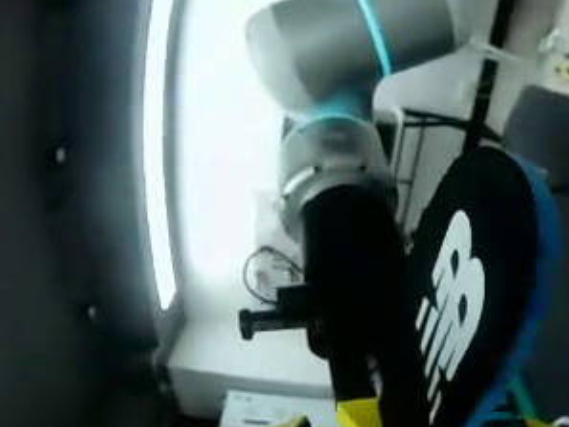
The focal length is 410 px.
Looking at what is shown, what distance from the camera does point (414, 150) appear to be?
2.976 meters

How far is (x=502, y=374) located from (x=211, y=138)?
10.845 feet

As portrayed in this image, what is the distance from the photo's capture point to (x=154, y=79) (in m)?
2.703

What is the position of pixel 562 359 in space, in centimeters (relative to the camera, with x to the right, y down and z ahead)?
(33.1, 17.6, 38.3)

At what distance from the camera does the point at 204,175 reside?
11.173ft

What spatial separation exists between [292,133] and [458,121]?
2816 mm

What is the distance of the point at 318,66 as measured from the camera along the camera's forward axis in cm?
29.2

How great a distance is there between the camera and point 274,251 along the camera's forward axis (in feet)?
11.610

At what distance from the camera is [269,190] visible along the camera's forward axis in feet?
10.932

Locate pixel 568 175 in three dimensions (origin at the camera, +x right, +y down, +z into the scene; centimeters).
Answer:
(36.5, -6.3, 43.7)

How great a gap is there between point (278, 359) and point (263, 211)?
1396mm

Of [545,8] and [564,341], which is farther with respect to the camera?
[545,8]

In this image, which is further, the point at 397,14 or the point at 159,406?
the point at 159,406

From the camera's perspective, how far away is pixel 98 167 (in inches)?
125.06

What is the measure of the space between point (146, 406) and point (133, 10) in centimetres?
345.6

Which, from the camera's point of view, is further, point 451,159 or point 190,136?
point 190,136

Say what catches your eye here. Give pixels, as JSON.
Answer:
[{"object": "insole", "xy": [462, 278]}]

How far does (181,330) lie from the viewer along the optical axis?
4.051 metres
